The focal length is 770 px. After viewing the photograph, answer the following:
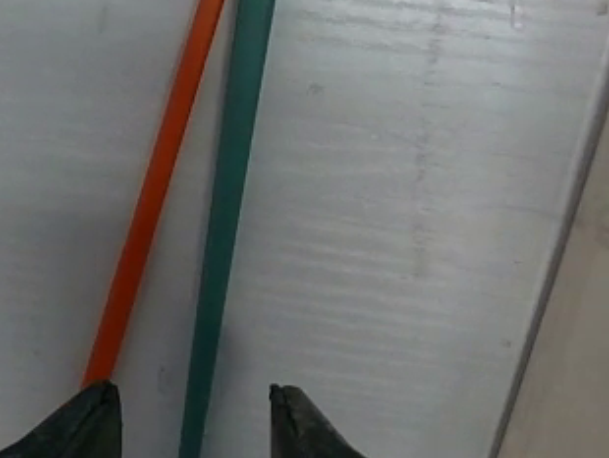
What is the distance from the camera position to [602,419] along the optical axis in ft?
0.629

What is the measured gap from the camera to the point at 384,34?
0.523ft

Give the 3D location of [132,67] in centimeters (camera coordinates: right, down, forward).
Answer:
(-3.4, -3.2, 15.5)

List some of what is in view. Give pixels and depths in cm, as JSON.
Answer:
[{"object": "green chopstick", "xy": [219, 230], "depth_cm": 16.6}, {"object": "red chopstick", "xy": [179, 95], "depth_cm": 15.6}]

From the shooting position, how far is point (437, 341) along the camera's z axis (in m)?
0.181

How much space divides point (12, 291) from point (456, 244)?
0.099 meters

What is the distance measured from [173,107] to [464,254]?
0.071 metres

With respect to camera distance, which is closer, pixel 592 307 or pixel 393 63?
pixel 393 63

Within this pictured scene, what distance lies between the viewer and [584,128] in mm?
170

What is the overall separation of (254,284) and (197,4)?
59mm

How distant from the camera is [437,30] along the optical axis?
16.0 cm

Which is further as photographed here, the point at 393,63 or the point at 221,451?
the point at 221,451

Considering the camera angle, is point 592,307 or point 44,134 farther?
point 592,307

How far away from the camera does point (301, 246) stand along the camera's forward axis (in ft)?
0.559

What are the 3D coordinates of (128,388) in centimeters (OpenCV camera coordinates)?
(-4.1, 3.7, 17.5)

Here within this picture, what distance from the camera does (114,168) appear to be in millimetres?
160

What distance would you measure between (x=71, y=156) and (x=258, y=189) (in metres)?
0.040

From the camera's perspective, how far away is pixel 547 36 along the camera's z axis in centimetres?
16.3
